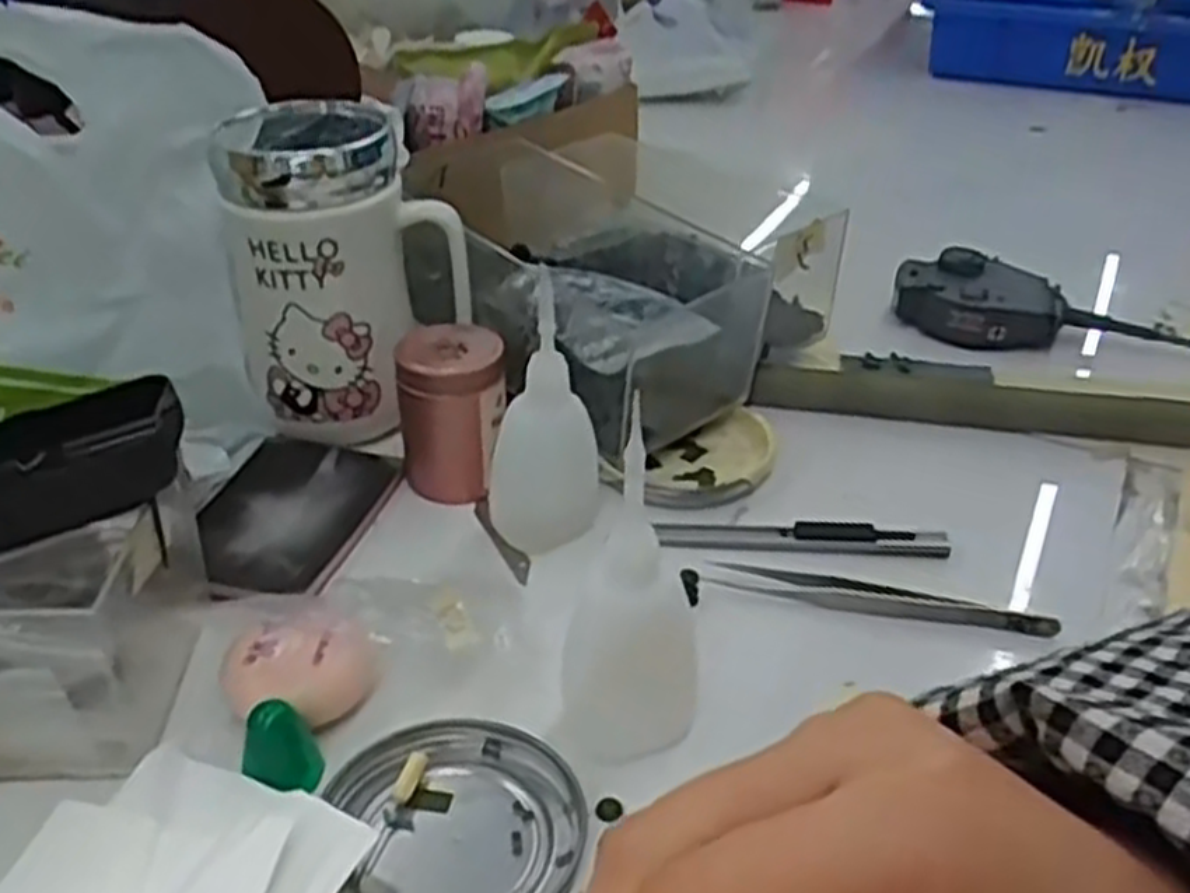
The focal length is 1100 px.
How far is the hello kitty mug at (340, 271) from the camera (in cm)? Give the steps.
Edges: (340, 99), (340, 446)
True size ~ 15.4 cm
Size in pixels = 446 - 99 = 347 px
Depth = focal length * true size / size in pixels = 1100 * 15.4 / 347 = 48.8 cm
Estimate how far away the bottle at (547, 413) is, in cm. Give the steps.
Edges: (543, 265), (520, 551)
True size ~ 11.0 cm
Size in pixels = sqrt((543 - 520)**2 + (551 - 265)**2) = 287 px
Depth = focal length * true size / size in pixels = 1100 * 11.0 / 287 = 42.2 cm
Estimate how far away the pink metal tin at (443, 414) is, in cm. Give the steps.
Edges: (449, 324), (453, 504)
True size ~ 7.6 cm
Size in pixels = sqrt((453 - 449)**2 + (504 - 324)**2) = 180 px
Depth = focal length * true size / size in pixels = 1100 * 7.6 / 180 = 46.4 cm
